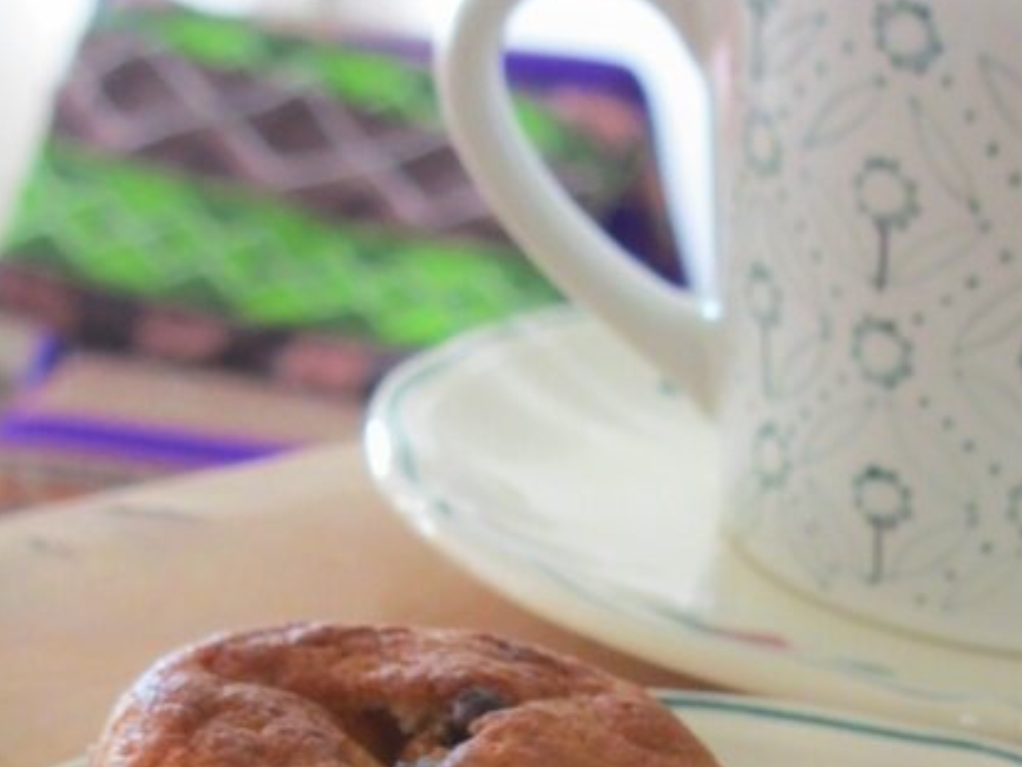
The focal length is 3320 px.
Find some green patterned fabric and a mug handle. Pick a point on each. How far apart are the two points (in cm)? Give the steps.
Green patterned fabric: at (291, 195), depth ≈ 75.0 cm
Mug handle: at (522, 168), depth ≈ 41.4 cm
Gap across the image ≈ 8.4 cm
Depth gap = 75.0 − 41.4 = 33.6 cm
Distance = √(gap across the image² + depth gap²) = √(8.4² + 33.6²) = 34.6 cm
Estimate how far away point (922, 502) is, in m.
0.38
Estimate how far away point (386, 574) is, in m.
0.42
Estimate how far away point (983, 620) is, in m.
0.39
